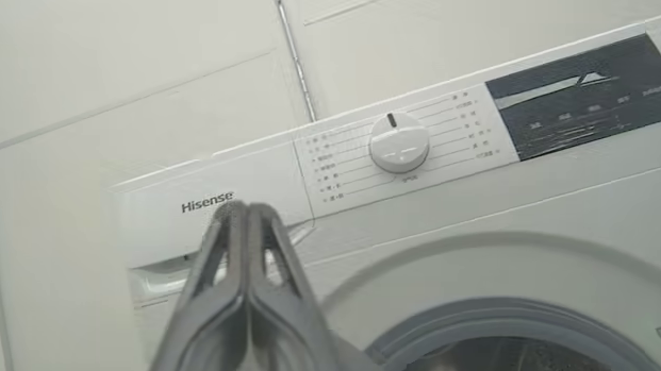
In terms of depth, which comes first from the camera: the point at column 240, row 40 or the point at column 392, row 269?
The point at column 392, row 269 is closer to the camera.

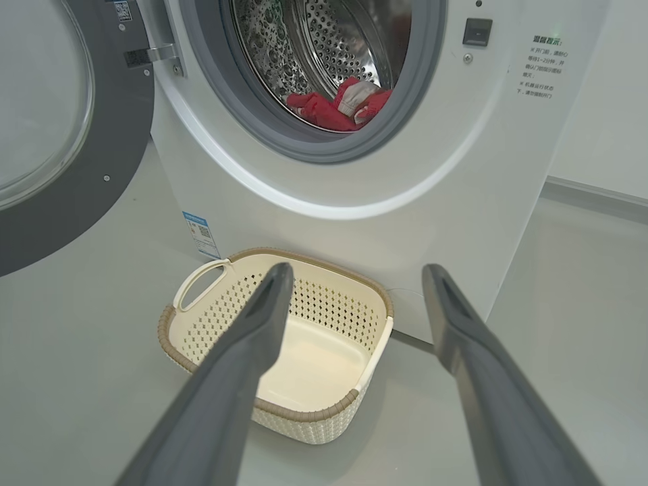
In terms of depth, which comes first from the camera: the point at column 470, row 220 or the point at column 319, row 204?
The point at column 470, row 220 is closer to the camera.

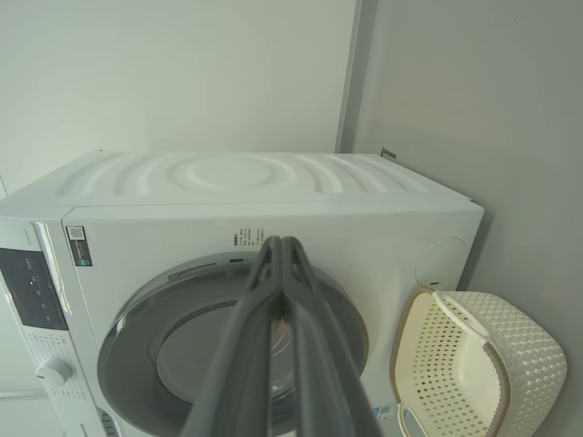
In terms of depth, which comes first from the camera: the point at column 371, row 84 or the point at column 560, row 355?
The point at column 560, row 355 is closer to the camera.

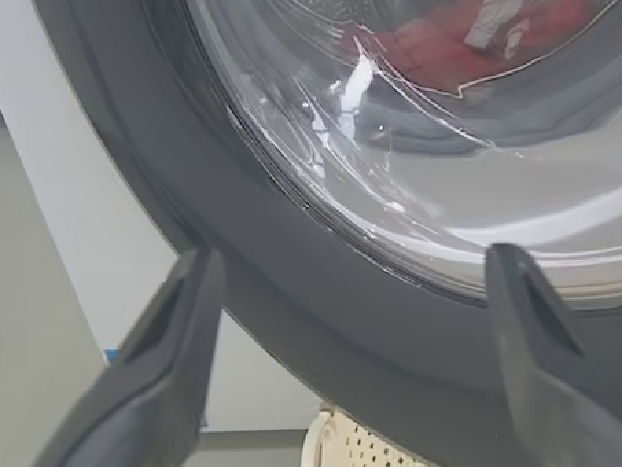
In terms of depth, which comes first from the camera: the point at column 289, row 458 or the point at column 96, row 269?
The point at column 96, row 269 is closer to the camera.

